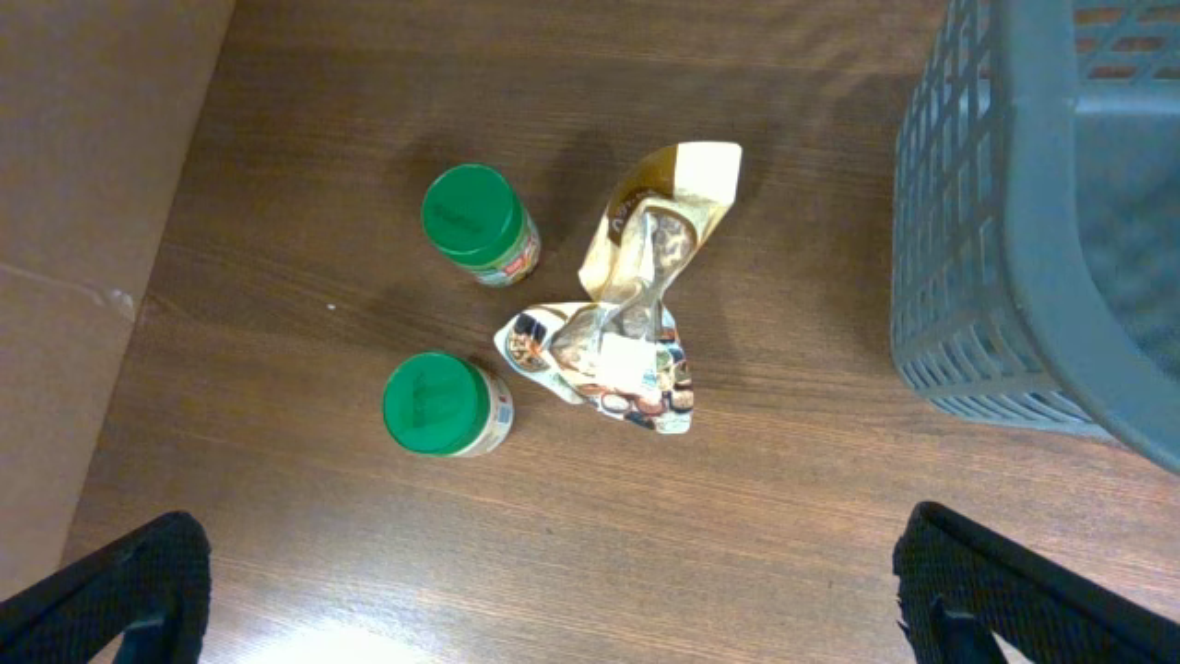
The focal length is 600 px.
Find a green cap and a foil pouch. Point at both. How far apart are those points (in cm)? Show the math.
Green cap: pixel (436, 406), depth ≈ 38.0 cm
Foil pouch: pixel (596, 349), depth ≈ 40.1 cm
Gap in the image plane ≈ 10.8 cm
Depth gap = 40.1 − 38.0 = 2.1 cm
Straight-line distance = √(gap in the image plane² + depth gap²) = √(10.8² + 2.1²) = 11.0 cm
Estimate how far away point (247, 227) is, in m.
0.535
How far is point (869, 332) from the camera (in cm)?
42.6
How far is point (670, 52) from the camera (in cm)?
49.9
